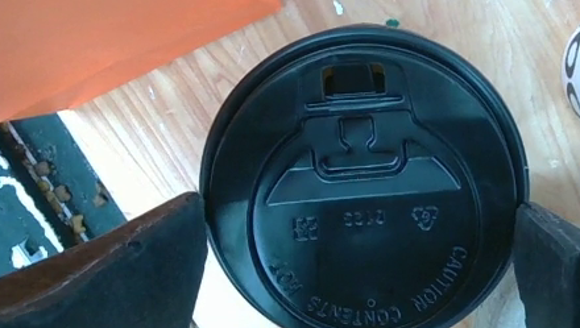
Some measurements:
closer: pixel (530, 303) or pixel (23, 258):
pixel (530, 303)
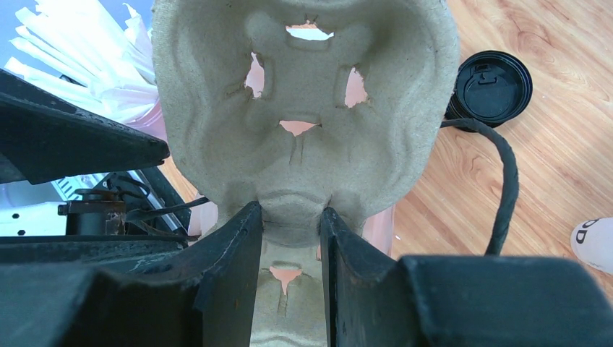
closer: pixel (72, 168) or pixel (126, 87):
pixel (72, 168)
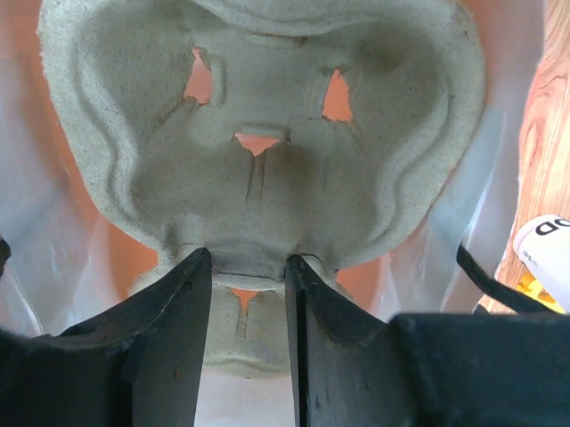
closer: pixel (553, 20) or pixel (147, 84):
pixel (147, 84)
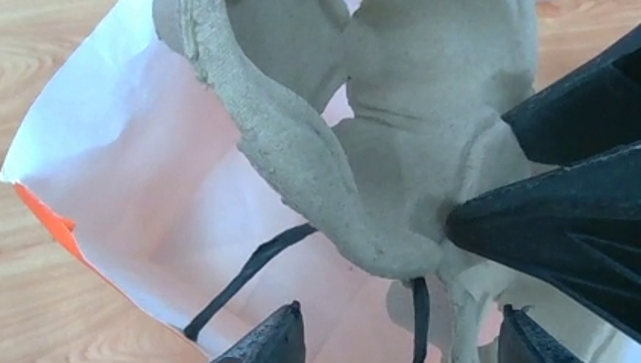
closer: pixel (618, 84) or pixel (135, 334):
pixel (618, 84)
